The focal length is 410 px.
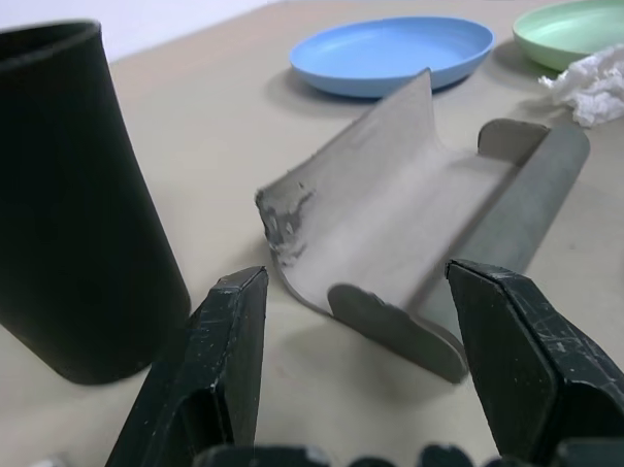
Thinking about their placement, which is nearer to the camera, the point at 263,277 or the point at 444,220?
the point at 263,277

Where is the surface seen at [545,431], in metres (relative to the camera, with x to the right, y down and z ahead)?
(0.037, 0.032, 0.064)

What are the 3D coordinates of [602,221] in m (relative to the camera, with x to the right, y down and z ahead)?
(0.142, -0.006, 0.195)

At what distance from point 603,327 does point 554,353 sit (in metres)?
0.12

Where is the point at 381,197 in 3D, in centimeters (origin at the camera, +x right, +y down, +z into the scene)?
(3.6, -1.9, 21.5)

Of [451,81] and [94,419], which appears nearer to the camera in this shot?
[94,419]

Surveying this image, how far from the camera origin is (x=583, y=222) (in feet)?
0.65

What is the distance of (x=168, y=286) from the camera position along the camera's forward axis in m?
0.16

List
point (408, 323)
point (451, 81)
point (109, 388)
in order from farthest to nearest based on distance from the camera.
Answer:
point (451, 81)
point (109, 388)
point (408, 323)

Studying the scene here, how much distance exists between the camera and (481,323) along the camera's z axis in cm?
8.5

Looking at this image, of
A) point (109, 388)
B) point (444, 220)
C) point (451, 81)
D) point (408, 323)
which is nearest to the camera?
point (408, 323)

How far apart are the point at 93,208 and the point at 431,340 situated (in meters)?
0.11

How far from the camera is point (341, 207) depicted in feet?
0.62

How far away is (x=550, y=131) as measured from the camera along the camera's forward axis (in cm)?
19.6

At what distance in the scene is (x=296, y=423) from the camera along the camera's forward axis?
13.3 cm

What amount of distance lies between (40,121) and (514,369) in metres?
0.12

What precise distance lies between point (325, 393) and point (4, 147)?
0.12m

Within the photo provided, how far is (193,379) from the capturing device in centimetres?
6.1

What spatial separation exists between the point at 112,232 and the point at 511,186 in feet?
0.49

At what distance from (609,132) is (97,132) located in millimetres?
292

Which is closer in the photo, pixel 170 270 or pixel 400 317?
pixel 400 317

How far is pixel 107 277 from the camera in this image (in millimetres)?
131

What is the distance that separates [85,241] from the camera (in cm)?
12.1
